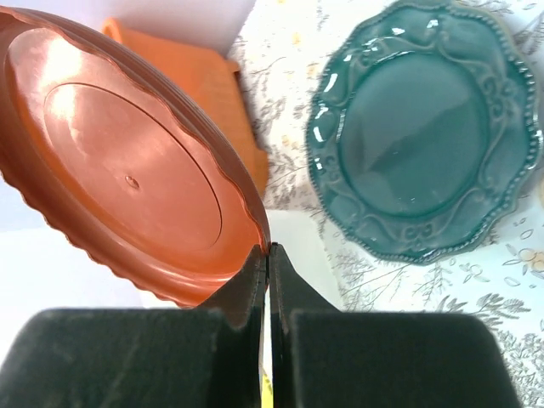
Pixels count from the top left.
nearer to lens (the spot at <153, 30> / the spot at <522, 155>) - The spot at <522, 155>
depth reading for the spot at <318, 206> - 39cm
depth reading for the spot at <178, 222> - 18cm
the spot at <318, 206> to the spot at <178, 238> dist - 22cm
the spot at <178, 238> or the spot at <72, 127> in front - The spot at <72, 127>
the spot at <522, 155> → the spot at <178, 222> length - 21cm
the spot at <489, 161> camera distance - 22cm
